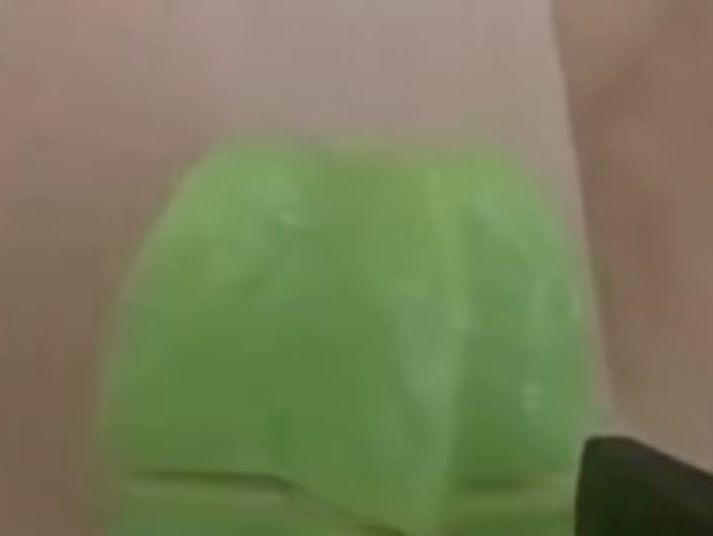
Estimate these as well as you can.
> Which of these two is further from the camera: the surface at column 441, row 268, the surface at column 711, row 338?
Of the surface at column 441, row 268 and the surface at column 711, row 338, the one farther from the camera is the surface at column 711, row 338.
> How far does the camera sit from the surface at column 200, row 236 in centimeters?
The surface at column 200, row 236 sits 11.6 centimetres from the camera.
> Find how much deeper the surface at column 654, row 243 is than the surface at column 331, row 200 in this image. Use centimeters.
Seen from the camera, the surface at column 654, row 243 lies further off than the surface at column 331, row 200 by about 3.9 centimetres.
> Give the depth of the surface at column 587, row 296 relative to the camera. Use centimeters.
The distance from the camera to the surface at column 587, row 296 is 15.1 centimetres.
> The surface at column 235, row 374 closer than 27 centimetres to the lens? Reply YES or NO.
YES
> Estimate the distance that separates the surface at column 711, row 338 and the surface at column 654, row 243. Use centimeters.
A straight line from the surface at column 711, row 338 to the surface at column 654, row 243 would be 1.5 centimetres long.
